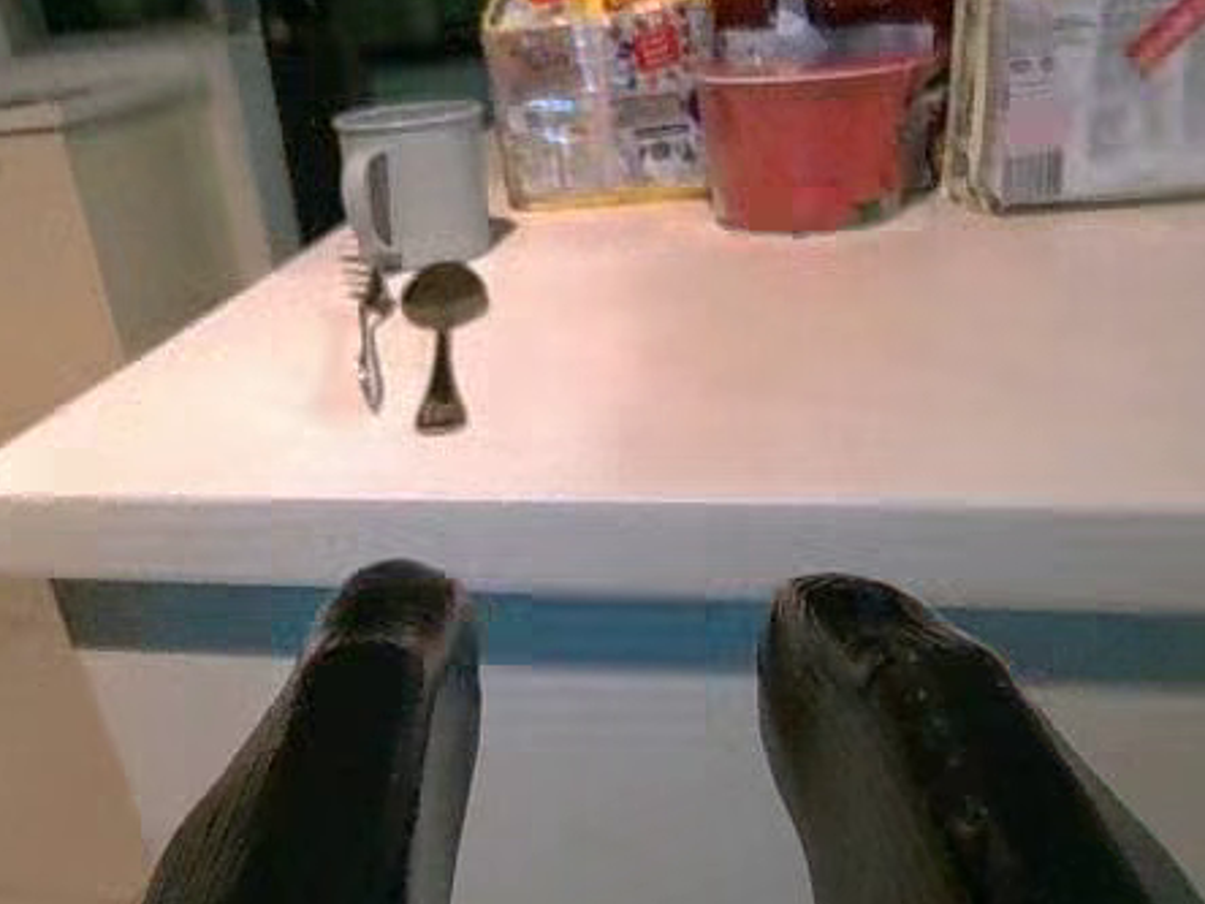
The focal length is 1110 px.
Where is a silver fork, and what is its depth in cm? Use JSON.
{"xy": [365, 278], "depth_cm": 59.6}
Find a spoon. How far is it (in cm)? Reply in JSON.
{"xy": [443, 297], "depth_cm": 51.5}
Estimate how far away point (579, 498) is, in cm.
33.6
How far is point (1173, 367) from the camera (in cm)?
37.8
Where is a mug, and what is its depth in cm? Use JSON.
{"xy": [413, 183], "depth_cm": 58.4}
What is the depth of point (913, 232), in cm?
57.1
